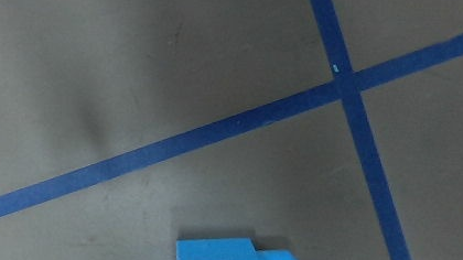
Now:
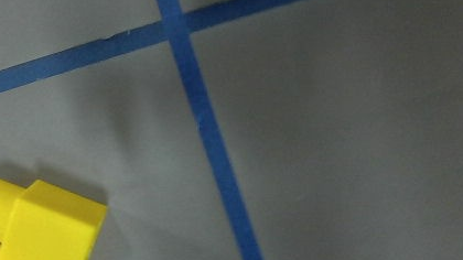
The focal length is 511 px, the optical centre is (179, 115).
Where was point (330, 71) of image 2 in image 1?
out of view
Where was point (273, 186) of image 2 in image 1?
out of view
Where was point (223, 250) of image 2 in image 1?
out of view
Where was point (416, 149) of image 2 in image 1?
out of view
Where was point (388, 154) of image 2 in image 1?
out of view
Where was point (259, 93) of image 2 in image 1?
out of view
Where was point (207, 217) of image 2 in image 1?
out of view
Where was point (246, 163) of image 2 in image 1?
out of view
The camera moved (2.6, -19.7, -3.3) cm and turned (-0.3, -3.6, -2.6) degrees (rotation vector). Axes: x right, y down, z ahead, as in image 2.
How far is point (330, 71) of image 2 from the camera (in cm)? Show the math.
Same point in image 1: out of view, so can't triangulate
Depth by eye ≈ 23.8 cm
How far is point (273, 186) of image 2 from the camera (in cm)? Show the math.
Same point in image 1: out of view, so can't triangulate
Depth by eye ≈ 24.7 cm
